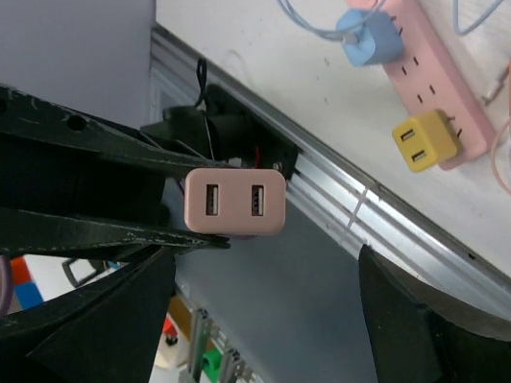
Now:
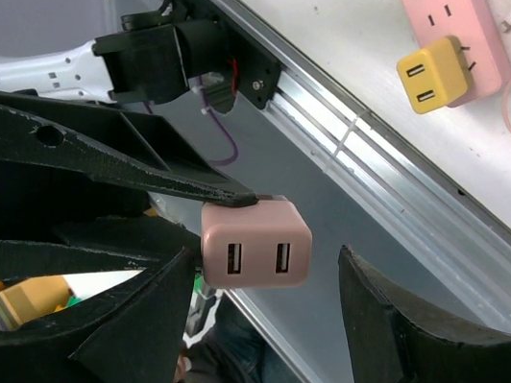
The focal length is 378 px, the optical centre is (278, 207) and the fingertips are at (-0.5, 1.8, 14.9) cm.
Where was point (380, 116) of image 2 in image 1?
[388, 188]
